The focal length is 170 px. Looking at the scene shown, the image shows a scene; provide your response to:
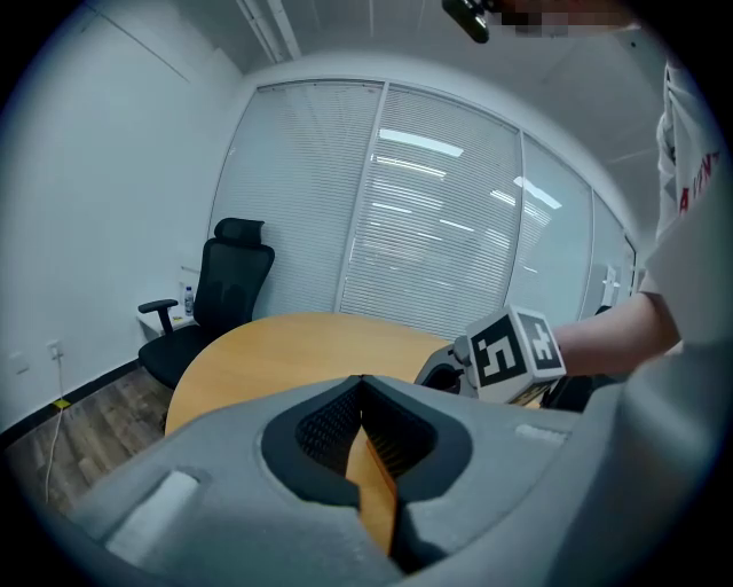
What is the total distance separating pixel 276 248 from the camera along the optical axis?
41.82 inches

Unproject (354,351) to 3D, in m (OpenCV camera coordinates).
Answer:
(-0.034, 0.204, 0.559)

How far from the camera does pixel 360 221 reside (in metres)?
1.01

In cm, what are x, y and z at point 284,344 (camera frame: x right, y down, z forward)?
(-24.7, 16.7, 49.5)

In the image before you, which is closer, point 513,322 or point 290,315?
point 513,322

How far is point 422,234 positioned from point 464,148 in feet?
2.39

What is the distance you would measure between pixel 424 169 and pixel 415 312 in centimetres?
93.0

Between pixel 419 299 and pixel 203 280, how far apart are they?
141.3 cm

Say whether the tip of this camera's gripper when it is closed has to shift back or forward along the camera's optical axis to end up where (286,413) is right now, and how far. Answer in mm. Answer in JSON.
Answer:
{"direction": "back", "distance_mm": 55}

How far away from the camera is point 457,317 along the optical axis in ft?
3.56

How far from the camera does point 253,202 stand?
101.0cm

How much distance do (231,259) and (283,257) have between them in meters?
0.33

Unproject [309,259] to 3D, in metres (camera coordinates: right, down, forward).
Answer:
(-0.351, -0.198, 1.069)

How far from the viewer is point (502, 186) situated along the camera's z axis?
0.93 metres

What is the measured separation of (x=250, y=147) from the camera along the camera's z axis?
93.6 cm

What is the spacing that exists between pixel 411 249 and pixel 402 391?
3.388 feet

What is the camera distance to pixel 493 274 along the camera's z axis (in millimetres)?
1030

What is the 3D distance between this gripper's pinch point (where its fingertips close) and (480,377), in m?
0.11

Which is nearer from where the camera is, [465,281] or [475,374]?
[475,374]

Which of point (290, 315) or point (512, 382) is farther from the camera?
point (290, 315)

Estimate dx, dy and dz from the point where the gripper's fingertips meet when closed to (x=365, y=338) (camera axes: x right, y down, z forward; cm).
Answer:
(-0.3, 14.1, 57.2)

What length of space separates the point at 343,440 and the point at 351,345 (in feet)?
1.75

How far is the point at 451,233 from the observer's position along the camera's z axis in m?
1.00

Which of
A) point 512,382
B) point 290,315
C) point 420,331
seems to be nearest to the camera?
point 512,382

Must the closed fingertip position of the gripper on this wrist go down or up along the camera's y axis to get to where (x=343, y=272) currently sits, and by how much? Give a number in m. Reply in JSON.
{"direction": "up", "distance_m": 0.166}

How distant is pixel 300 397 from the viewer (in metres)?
0.07

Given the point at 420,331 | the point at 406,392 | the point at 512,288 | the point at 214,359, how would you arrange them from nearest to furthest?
the point at 406,392, the point at 214,359, the point at 420,331, the point at 512,288
